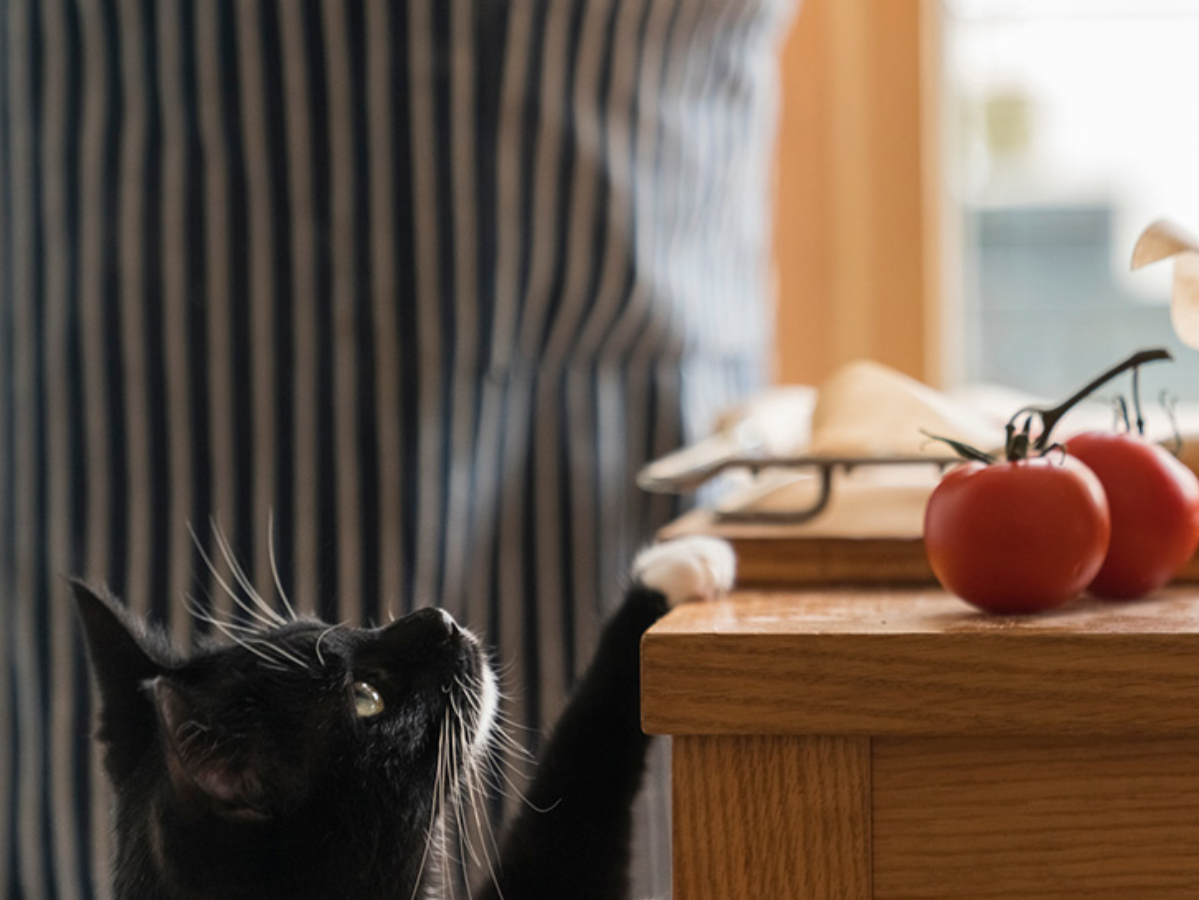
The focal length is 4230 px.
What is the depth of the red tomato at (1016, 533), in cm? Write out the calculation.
Endpoints: (923, 530), (1111, 530)
Physical span ≈ 6.6 cm
Span in the image = 1111 - 923 = 188 px
Depth = focal length × physical span / span in the image = 4230 × 6.6 / 188 = 148.5 cm
